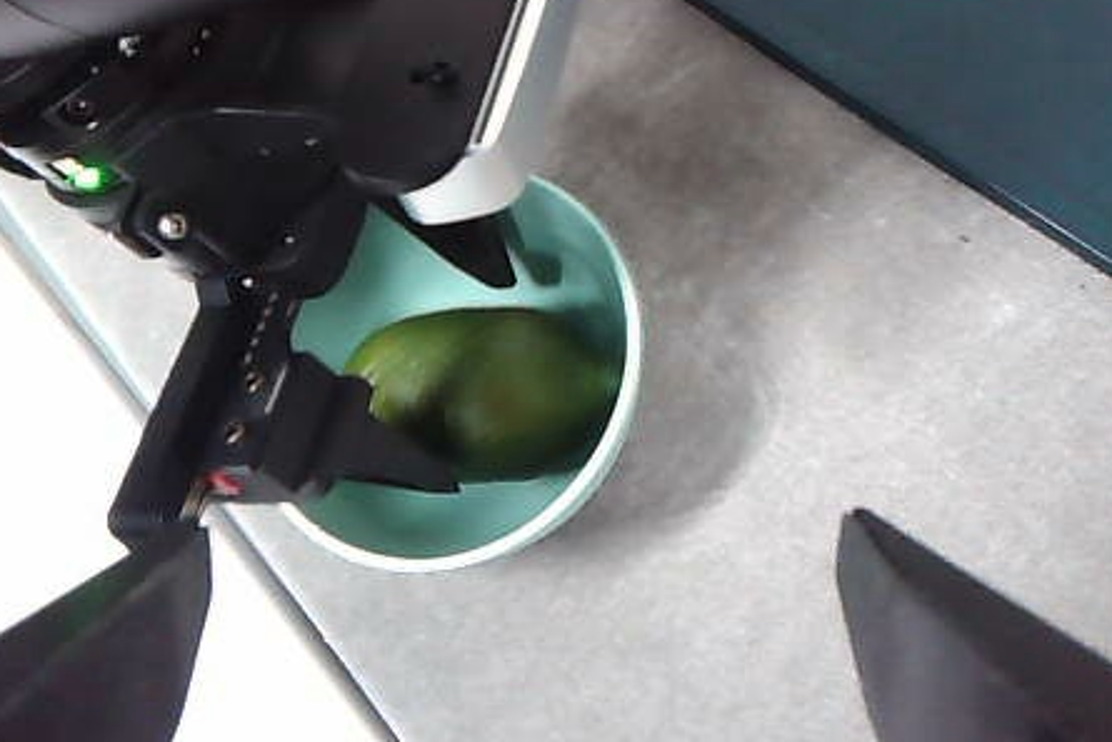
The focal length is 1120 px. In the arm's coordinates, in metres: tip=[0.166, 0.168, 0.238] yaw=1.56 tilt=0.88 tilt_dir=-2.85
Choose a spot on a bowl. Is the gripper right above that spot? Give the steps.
Bowl: at (433, 545)
Going straight down, the gripper lands at: (781, 720)
Gap right in the image ~ -0.086 m
Gap up in the image ~ 0.043 m
Image right, in the arm's axes = (cos(yaw), sin(yaw)) = (cos(1.56), sin(1.56)) = (0.011, 1.000)
Image up, in the arm's axes = (-sin(yaw), cos(yaw)) = (-1.000, 0.011)
Move = gap right * image right + gap up * image up = -0.086 * (0.011, 1.000) + 0.043 * (-1.000, 0.011) = (-0.044, -0.086) m
Goal = tip + move = (0.166, 0.168) + (-0.044, -0.086) = (0.122, 0.082) m
Distance to move = sqrt((-0.044)**2 + (-0.086)**2) = 0.097 m
Lined up (within 0.02 m)? 0.097 >= 0.02, so no
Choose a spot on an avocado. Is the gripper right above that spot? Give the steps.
Avocado: at (493, 385)
Going straight down, the gripper lands at: (781, 720)
Gap right in the image ~ -0.064 m
Gap up in the image ~ 0.082 m
Image right, in the arm's axes = (cos(yaw), sin(yaw)) = (cos(1.56), sin(1.56)) = (0.011, 1.000)
Image up, in the arm's axes = (-sin(yaw), cos(yaw)) = (-1.000, 0.011)
Move = gap right * image right + gap up * image up = -0.064 * (0.011, 1.000) + 0.082 * (-1.000, 0.011) = (-0.083, -0.063) m
Goal = tip + move = (0.166, 0.168) + (-0.083, -0.063) = (0.083, 0.105) m
Distance to move = sqrt((-0.083)**2 + (-0.063)**2) = 0.104 m
Lined up (within 0.02 m)? 0.104 >= 0.02, so no
